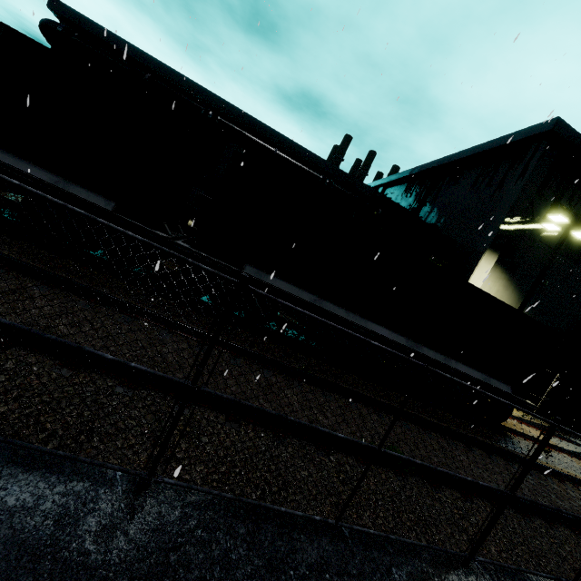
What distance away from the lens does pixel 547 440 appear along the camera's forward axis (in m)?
3.53

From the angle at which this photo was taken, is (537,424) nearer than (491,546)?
No

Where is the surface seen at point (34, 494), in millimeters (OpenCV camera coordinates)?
(-2033, 1621, 2311)

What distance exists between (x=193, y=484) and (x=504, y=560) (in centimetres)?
455

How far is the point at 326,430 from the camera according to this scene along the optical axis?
2965mm

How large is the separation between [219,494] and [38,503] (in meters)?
1.45

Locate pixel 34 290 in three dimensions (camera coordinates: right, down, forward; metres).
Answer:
(-4.30, -0.01, 4.89)

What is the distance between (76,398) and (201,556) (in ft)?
6.68

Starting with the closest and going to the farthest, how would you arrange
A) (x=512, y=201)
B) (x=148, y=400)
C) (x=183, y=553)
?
(x=183, y=553), (x=148, y=400), (x=512, y=201)

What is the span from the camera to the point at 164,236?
281 inches

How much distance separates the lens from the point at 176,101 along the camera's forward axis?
20.8 meters

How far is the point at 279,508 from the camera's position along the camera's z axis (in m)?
3.06

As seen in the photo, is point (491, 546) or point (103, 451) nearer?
point (103, 451)

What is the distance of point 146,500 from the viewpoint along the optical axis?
2.68 metres

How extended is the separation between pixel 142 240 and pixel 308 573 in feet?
11.4

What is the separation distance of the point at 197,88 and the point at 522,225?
949 inches

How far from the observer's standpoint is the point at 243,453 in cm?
360

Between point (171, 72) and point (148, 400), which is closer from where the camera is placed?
point (148, 400)

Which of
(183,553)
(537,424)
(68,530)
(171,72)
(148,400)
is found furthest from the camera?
(171,72)

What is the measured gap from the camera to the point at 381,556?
331 centimetres

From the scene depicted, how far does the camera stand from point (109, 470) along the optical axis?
9.07 feet

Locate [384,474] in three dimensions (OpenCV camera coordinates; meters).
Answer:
(1.46, 2.86, 4.52)

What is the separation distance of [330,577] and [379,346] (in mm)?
2364
